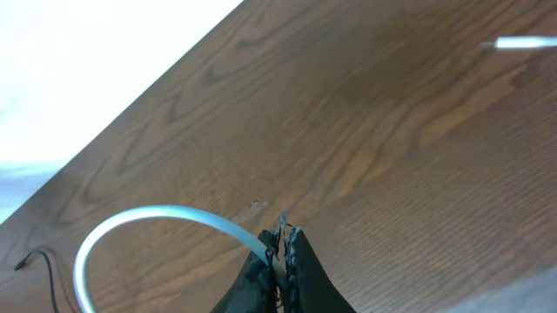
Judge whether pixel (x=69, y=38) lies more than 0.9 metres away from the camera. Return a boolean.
false

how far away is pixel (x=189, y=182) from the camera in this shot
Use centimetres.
42.8 centimetres

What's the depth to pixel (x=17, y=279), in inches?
22.6 inches

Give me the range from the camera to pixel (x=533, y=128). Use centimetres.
25.9 centimetres

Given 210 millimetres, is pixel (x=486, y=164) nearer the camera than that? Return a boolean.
false

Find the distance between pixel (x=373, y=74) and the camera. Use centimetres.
33.7 centimetres

